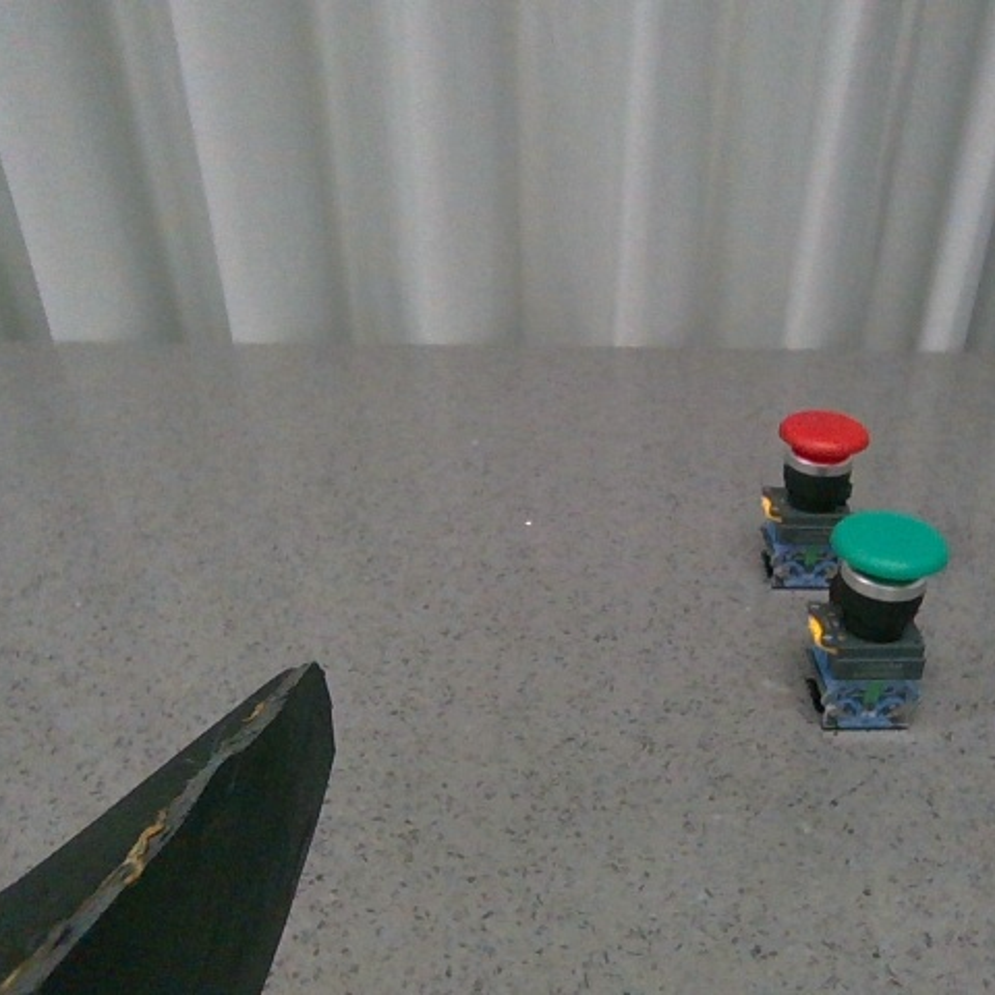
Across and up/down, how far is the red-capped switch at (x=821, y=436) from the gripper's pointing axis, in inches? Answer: 3.7 in to the right; 3.1 in down
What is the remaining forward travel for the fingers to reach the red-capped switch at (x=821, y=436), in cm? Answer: 24.0 cm
